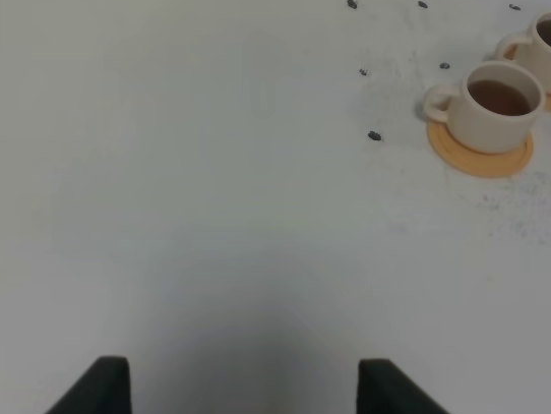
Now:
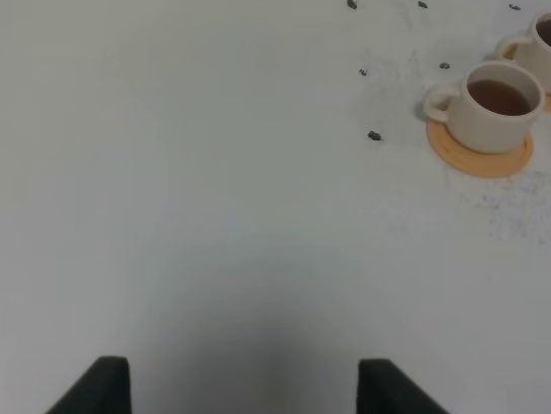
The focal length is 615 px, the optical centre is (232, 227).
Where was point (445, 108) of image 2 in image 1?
[445, 108]
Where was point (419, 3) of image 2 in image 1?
[419, 3]
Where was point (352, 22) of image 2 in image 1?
[351, 22]
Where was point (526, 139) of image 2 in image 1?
[526, 140]
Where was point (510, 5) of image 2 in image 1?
[511, 5]
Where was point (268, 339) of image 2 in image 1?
[267, 339]
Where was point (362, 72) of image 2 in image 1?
[362, 72]
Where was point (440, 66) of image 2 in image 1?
[440, 66]
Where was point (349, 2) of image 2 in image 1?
[349, 2]
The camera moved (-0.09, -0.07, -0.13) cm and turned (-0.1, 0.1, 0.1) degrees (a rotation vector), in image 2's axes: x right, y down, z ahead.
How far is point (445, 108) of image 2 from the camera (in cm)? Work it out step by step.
Match in image 1: (445, 108)
Lens distortion: small
Without the rotation = (445, 108) rotated by (0.1, -0.1, -0.1) degrees = (444, 107)
Shift in x = 444 - 445 = -1 px, too small to triangulate
Estimated depth: about 43.7 cm
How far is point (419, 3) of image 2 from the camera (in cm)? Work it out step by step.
Match in image 1: (419, 3)
Lens distortion: small
Without the rotation = (419, 3) rotated by (0.1, -0.1, -0.1) degrees = (418, 2)
Shift in x = 418 - 419 = -1 px, too small to triangulate
Estimated depth: about 51.9 cm
